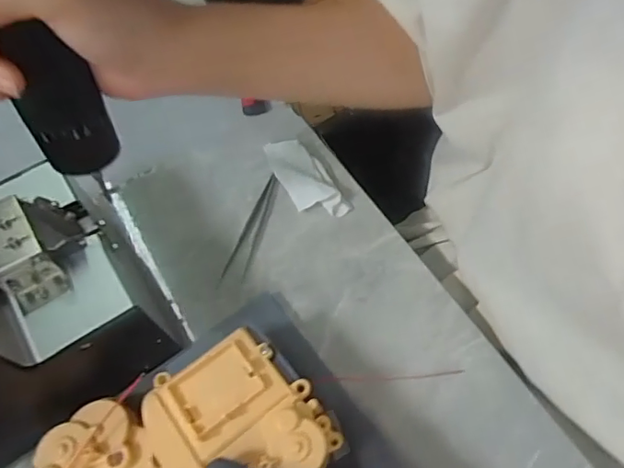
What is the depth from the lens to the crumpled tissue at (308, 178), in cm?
40.5
